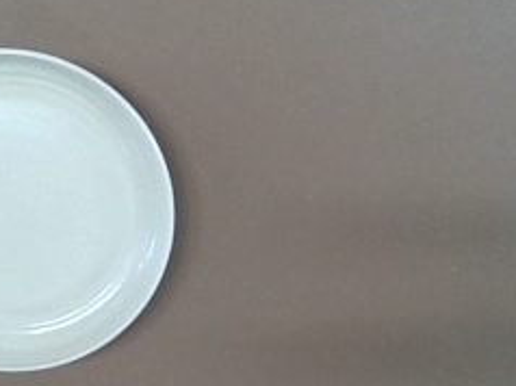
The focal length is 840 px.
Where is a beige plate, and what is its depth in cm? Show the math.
Location: (7, 209)
Opposite edges: (7, 50), (7, 371)
Apparent size = 371 - 50 = 321 px
Actual size ≈ 19.9 cm
Distance = focal length · actual size / apparent size = 840 · 19.9 / 321 = 52.1 cm
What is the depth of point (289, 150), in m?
0.53
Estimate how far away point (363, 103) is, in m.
0.52
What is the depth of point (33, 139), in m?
0.51
